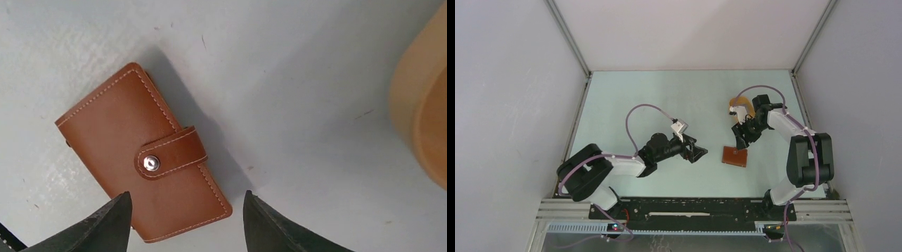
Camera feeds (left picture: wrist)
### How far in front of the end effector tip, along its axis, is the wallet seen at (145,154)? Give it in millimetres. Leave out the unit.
34

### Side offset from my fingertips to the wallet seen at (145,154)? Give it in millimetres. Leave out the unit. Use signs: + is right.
-24

